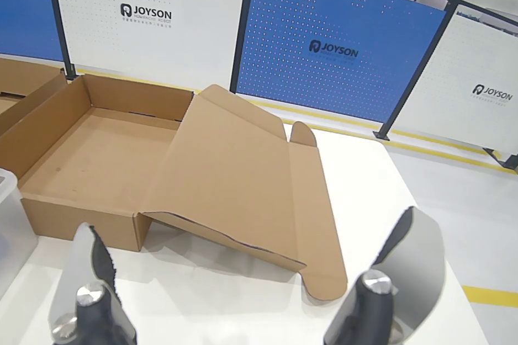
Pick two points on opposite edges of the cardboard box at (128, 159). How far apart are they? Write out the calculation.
True span ~ 48.1 cm
Edge pixels: (7, 132), (330, 206)
Span in pixels = sqrt((330 - 7)**2 + (206 - 132)**2) = 331 px
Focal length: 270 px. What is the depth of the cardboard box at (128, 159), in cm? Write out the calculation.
Depth = focal length * true span / span in pixels = 270 * 48.1 / 331 = 39.2 cm
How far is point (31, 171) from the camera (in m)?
0.38
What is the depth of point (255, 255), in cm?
29.4
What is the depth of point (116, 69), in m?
2.34
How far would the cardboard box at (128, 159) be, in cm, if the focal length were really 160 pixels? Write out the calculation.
Depth = focal length * true span / span in pixels = 160 * 48.1 / 331 = 23.3 cm
